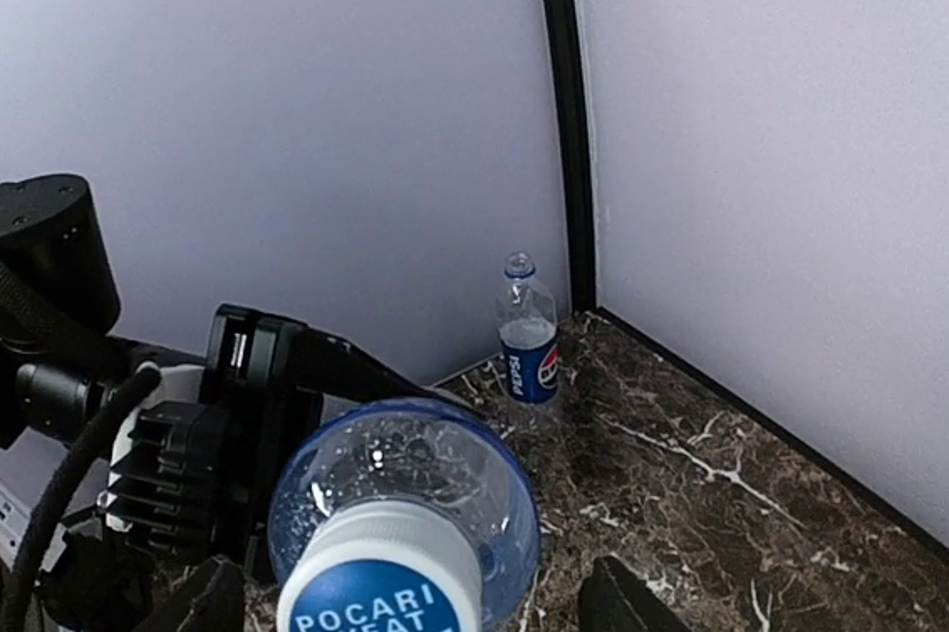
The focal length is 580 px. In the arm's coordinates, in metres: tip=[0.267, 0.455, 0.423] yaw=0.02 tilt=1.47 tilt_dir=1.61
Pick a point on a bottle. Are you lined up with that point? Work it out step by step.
Bottle: at (403, 523)
Where the gripper would land if it went straight down: (413, 589)
Error right in the image ≈ 0.003 m
Error up in the image ≈ -0.002 m
Image right, in the arm's axes = (cos(yaw), sin(yaw)) = (cos(0.02), sin(0.02)) = (1.000, 0.020)
Image up, in the arm's axes = (-sin(yaw), cos(yaw)) = (-0.020, 1.000)
Move = error right × image right + error up × image up = 0.003 × (1.000, 0.020) + (-0.002) × (-0.020, 1.000) = (0.003, -0.002) m
Target = tip + move = (0.267, 0.455) + (0.003, -0.002) = (0.270, 0.453) m
Distance to move = √(0.003² + (-0.002)²) = 0.004 m
Lined up (within 0.02 m)? 0.004 < 0.02, so yes
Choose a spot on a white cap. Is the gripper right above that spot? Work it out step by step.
White cap: at (378, 619)
Where the gripper would land if it went straight down: (413, 589)
Error right in the image ≈ -0.001 m
Error up in the image ≈ -0.016 m
Image right, in the arm's axes = (cos(yaw), sin(yaw)) = (cos(0.02), sin(0.02)) = (1.000, 0.020)
Image up, in the arm's axes = (-sin(yaw), cos(yaw)) = (-0.020, 1.000)
Move = error right × image right + error up × image up = -0.001 × (1.000, 0.020) + (-0.016) × (-0.020, 1.000) = (-0.001, -0.016) m
Target = tip + move = (0.267, 0.455) + (-0.001, -0.016) = (0.266, 0.439) m
Distance to move = √((-0.001)² + (-0.016)²) = 0.016 m
Lined up (within 0.02 m)? 0.016 < 0.02, so yes
